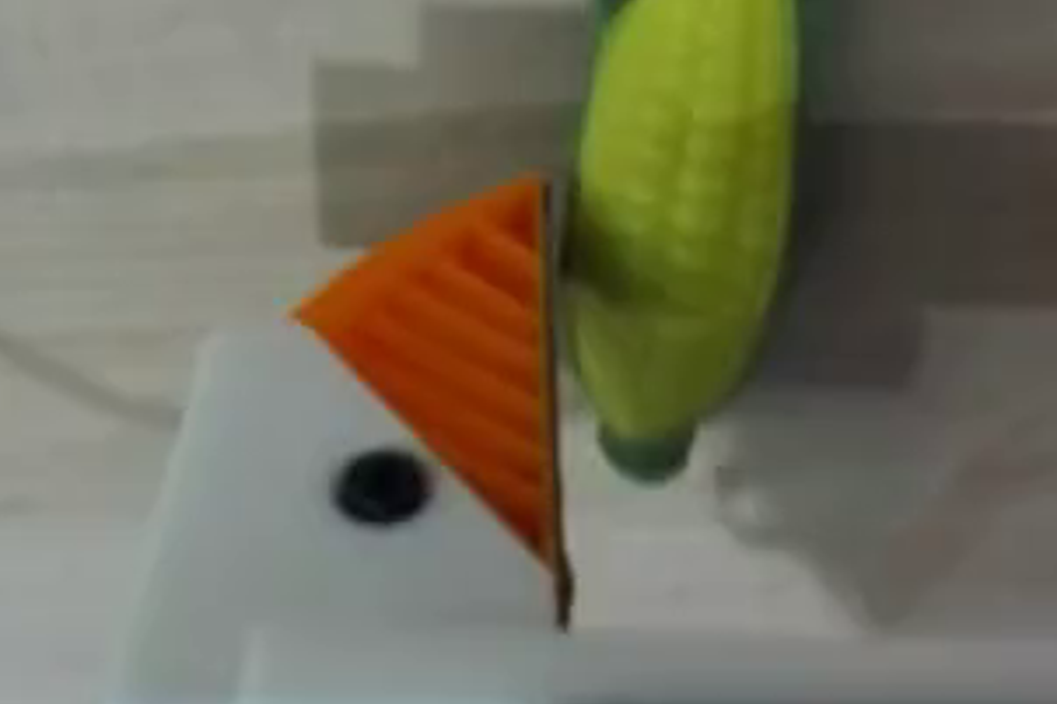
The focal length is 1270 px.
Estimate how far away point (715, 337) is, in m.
0.202
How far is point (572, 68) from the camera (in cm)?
20.7
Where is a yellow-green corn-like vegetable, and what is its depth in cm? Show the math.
Pixel: (698, 71)
Edges: (578, 176), (790, 195)
Size in pixels = sqrt((790 - 578)^2 + (195 - 176)^2) = 213 px
True size: about 3.1 cm
Depth = focal length * true size / size in pixels = 1270 * 3.1 / 213 = 18.5 cm
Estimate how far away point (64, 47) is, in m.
0.211
